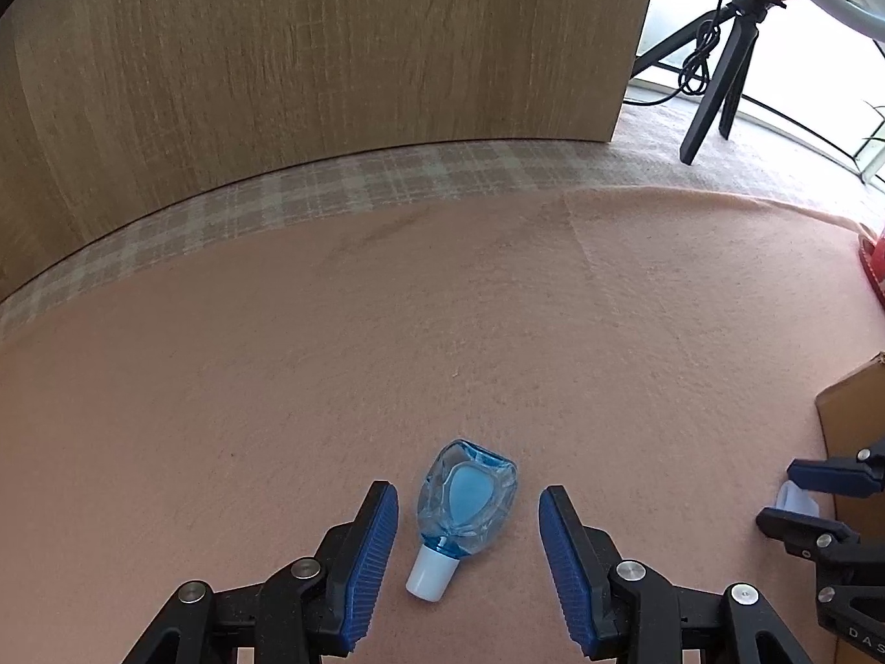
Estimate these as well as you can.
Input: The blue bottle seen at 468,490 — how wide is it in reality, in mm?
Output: Close to 29 millimeters.
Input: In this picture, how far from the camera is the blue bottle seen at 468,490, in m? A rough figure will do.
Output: The blue bottle seen at 468,490 sits about 0.14 meters away.
